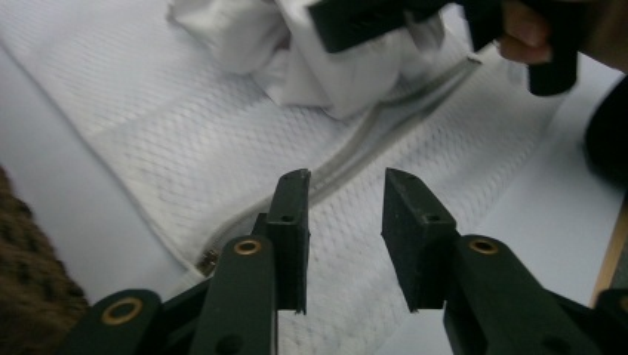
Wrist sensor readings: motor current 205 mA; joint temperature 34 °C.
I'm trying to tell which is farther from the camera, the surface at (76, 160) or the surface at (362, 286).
the surface at (76, 160)

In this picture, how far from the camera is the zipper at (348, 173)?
0.183 meters

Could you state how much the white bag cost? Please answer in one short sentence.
The price of the bag cannot be determined from the photo.

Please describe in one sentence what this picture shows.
A dark gripper with two jaws is positioned over a white mesh bag with an open zipper on a pale surface, while white fabric and part of a hand holding a dark device are visible near the top.

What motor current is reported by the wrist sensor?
205 mA.

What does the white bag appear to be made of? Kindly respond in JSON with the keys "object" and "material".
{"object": "white bag", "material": "mesh fabric"}

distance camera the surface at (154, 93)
0.213 meters

